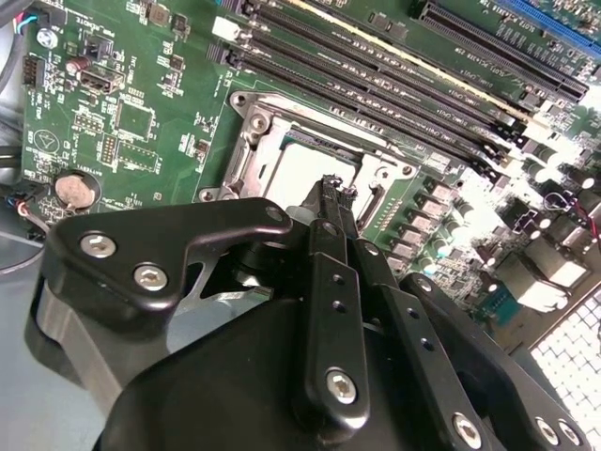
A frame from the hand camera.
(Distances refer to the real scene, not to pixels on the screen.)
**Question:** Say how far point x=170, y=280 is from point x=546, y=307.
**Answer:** 22.3 cm

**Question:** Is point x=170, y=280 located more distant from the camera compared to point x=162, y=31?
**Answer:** no

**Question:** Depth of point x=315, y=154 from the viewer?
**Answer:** 18.6 cm

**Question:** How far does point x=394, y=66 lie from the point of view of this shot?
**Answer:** 17.0 cm

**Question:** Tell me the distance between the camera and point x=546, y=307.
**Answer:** 21.4 cm

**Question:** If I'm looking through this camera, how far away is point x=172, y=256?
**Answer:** 8.0 cm

